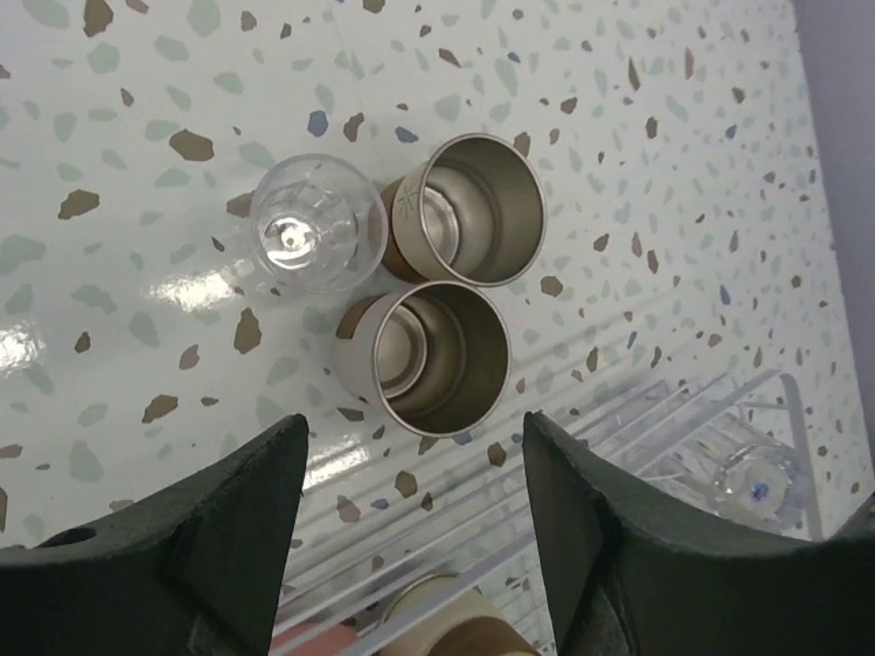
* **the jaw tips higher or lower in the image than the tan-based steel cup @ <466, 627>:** Higher.
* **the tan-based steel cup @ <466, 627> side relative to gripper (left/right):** Right.
